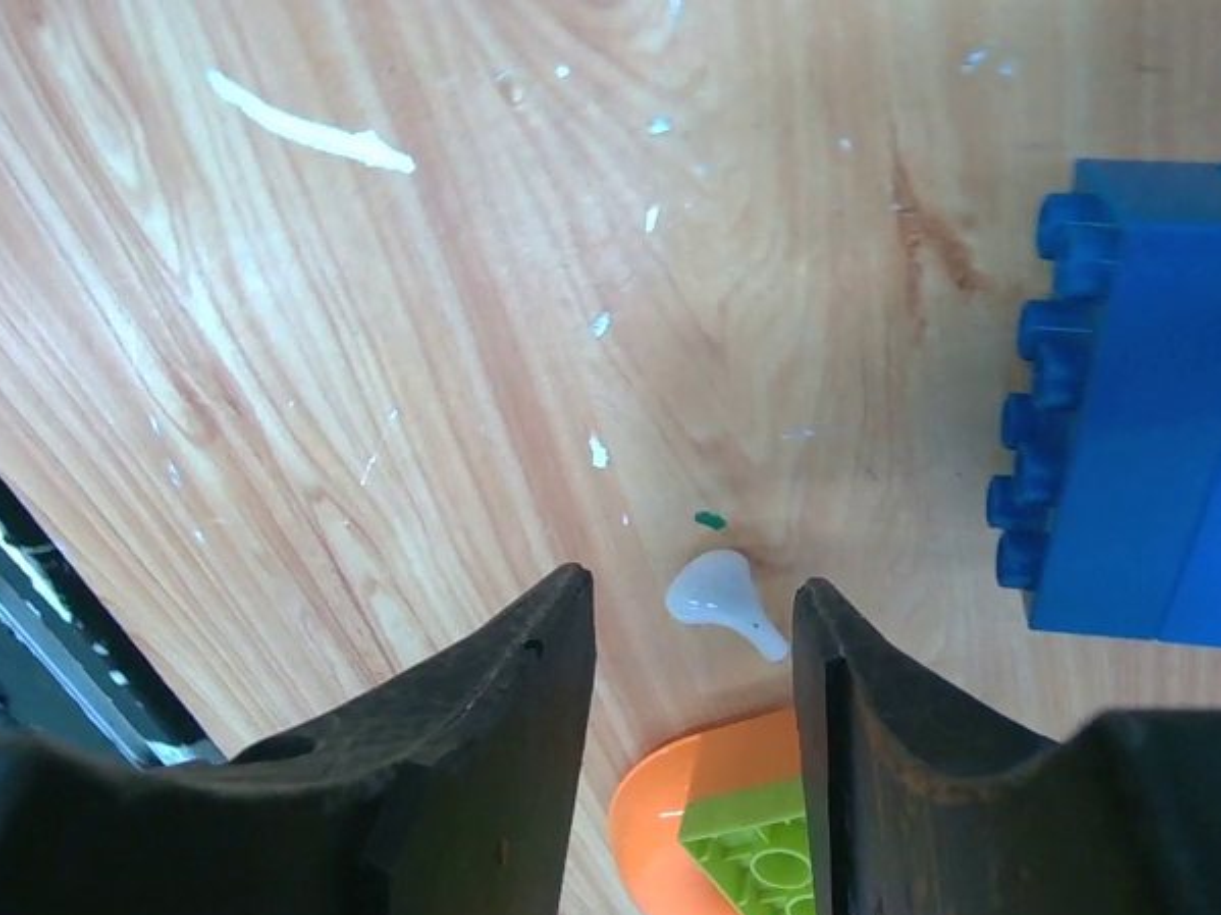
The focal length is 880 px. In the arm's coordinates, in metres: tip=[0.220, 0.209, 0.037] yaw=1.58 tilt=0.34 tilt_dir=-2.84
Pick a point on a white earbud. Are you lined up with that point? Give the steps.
White earbud: at (714, 600)
Going straight down, the gripper lands at: (708, 509)
Offset right in the image: about 0.002 m
Offset up in the image: about -0.015 m
Image right, in the arm's axes = (cos(yaw), sin(yaw)) = (cos(1.58), sin(1.58)) = (-0.009, 1.000)
Image up, in the arm's axes = (-sin(yaw), cos(yaw)) = (-1.000, -0.009)
Move = offset right * image right + offset up * image up = 0.002 * (-0.009, 1.000) + (-0.015) * (-1.000, -0.009) = (0.015, 0.002) m
Goal = tip + move = (0.220, 0.209) + (0.015, 0.002) = (0.235, 0.211) m
Distance to move = sqrt(0.015^2 + 0.002^2) = 0.015 m
Lined up (within 0.02 m)? 0.015 < 0.02, so yes
